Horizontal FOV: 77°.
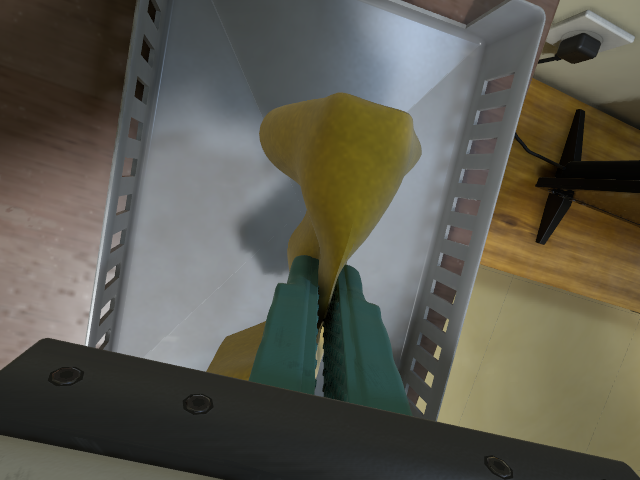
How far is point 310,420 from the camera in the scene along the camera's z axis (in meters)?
0.067

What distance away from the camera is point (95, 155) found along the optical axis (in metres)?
0.283

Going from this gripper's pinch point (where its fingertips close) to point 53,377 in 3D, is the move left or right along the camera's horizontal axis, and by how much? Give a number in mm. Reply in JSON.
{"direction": "left", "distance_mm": 41}

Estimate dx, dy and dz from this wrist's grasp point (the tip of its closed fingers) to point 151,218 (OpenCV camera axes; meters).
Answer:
(-0.124, -0.036, 0.111)

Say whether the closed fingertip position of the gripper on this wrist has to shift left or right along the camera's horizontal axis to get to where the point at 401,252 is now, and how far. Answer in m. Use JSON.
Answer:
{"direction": "right", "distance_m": 0.070}

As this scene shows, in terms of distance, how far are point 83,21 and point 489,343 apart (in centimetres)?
137.9

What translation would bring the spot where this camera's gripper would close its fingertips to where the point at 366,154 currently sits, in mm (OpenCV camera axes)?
(16, -50, -44)

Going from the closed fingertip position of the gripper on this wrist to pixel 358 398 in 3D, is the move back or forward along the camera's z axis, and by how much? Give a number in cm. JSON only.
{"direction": "back", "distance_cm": 9.1}

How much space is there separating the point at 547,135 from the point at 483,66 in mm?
489

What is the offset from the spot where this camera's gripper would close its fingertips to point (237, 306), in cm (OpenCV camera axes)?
(-6.7, 3.3, 13.8)

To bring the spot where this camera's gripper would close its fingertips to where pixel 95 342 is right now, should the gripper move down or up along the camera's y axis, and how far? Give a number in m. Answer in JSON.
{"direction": "down", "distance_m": 0.044}

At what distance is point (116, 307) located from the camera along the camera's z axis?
293 millimetres

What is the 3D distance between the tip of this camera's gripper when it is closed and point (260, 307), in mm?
155

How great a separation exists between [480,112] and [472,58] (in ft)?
0.146

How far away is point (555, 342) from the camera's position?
4.616 ft

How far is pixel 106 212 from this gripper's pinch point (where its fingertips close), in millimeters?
137

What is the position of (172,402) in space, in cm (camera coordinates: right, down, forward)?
(-2.3, 2.5, 6.3)

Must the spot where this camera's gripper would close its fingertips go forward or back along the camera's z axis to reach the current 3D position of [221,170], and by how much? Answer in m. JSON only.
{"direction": "forward", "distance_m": 0.117}

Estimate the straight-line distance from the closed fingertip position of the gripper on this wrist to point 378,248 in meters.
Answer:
0.168

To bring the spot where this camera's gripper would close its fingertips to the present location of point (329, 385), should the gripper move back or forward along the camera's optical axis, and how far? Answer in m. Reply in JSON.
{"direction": "back", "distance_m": 0.067}
